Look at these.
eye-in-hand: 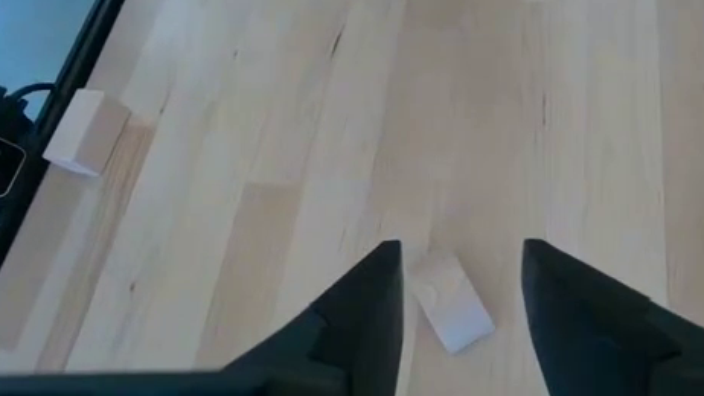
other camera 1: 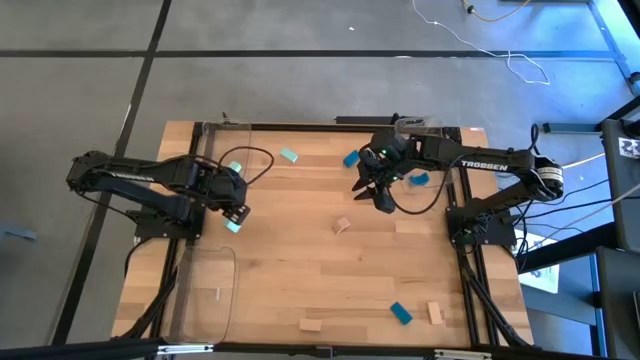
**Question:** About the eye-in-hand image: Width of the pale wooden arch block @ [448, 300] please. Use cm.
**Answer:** 3 cm

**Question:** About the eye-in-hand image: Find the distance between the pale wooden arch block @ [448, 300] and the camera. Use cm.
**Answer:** 28 cm

